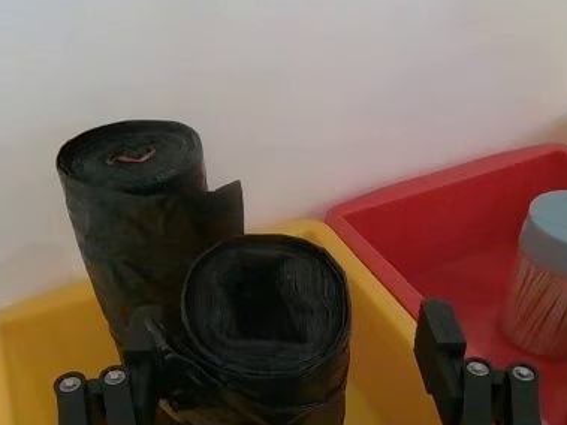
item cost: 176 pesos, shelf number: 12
How far away does the point at (495, 246) sit from the point where this was shot?
I'd estimate 41.5 cm.
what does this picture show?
two rolls of black plastic bags in a yellow bin, next to a red bin holding a small clear container with a light lid, with black gripper fingers at the bottom.
Estimate depth: the point at (175, 17).
Depth: 25.3 cm.
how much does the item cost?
the item costs 176 pesos.
Estimate the real-world distance between the point at (175, 17) and the garbage bag located at (264, 312).
They're about 16.1 cm apart.
In the actual world, the point at (90, 78) is how far from the point at (53, 33)?
It's about 2.3 cm.
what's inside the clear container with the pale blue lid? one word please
toothpicks
